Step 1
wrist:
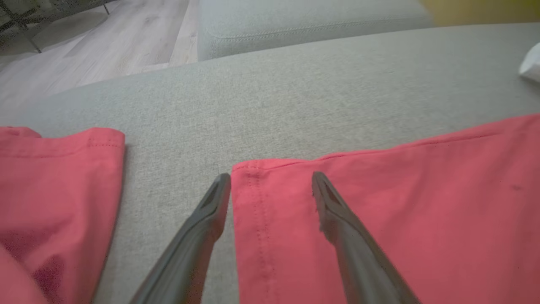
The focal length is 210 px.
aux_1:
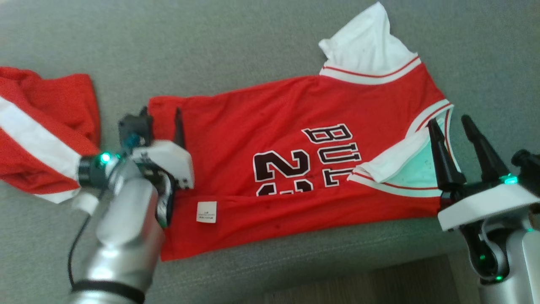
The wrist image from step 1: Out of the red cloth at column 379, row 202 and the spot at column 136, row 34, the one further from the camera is the spot at column 136, row 34.
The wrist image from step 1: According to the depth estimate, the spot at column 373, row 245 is 6.3cm from the camera.
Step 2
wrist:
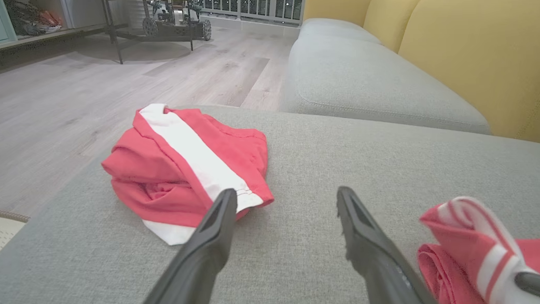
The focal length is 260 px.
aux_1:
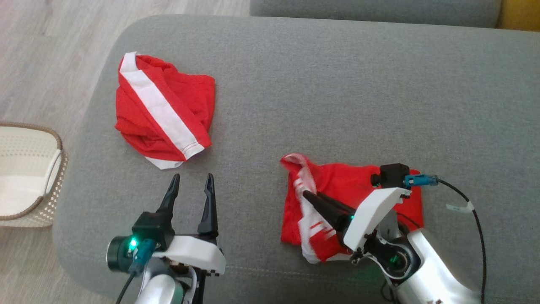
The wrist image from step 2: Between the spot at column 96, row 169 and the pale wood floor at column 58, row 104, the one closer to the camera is the spot at column 96, row 169.
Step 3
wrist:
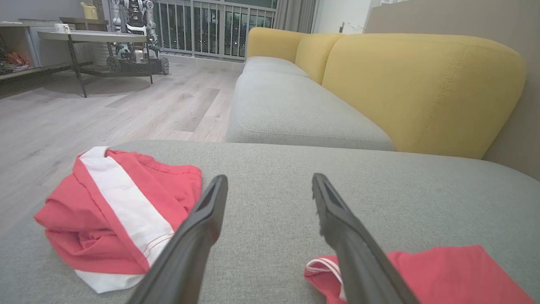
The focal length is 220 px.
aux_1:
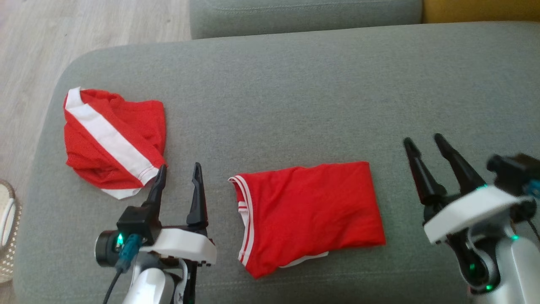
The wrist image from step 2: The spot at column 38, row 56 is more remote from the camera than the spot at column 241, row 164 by 167.0cm.
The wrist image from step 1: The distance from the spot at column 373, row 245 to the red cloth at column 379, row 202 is 5.5cm.
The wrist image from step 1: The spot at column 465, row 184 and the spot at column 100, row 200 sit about 21.3cm from each other.
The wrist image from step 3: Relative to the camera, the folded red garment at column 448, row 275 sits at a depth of 21.1cm.
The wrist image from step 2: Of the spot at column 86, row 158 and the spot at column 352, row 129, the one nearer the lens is the spot at column 352, row 129.
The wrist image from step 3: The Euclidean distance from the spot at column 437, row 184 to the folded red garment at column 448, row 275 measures 24.1cm.
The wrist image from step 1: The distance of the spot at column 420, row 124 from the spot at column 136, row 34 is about 173.0cm.
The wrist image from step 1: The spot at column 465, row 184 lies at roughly 11.4cm from the camera.
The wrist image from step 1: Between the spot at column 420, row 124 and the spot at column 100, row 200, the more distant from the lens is the spot at column 420, row 124.
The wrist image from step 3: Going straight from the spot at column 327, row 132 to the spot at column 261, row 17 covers 342.5cm.
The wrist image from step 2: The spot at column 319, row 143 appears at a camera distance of 37.3cm.
